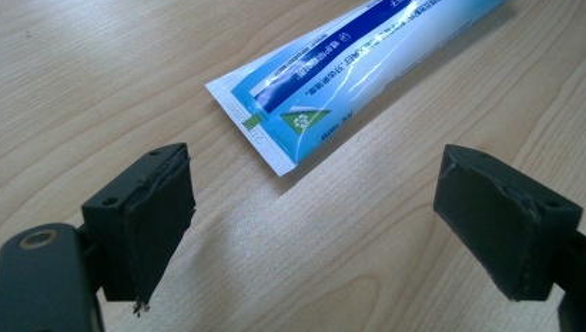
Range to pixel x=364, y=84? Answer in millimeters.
132
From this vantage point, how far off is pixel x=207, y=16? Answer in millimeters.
178
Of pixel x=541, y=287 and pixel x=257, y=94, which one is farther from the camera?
pixel x=257, y=94
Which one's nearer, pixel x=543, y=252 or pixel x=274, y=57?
pixel x=543, y=252
